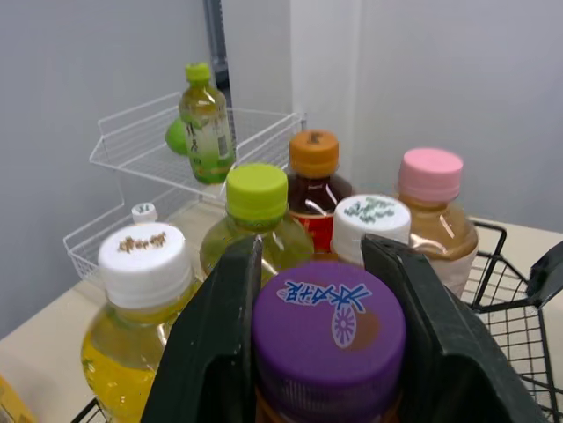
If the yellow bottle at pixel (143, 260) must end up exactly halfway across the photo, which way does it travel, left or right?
right
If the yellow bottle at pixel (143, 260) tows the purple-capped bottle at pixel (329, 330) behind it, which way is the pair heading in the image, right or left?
left
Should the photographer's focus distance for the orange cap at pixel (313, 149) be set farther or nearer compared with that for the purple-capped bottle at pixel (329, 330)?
farther
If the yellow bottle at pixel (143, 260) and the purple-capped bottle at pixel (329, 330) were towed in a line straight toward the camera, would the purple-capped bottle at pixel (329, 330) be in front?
yes
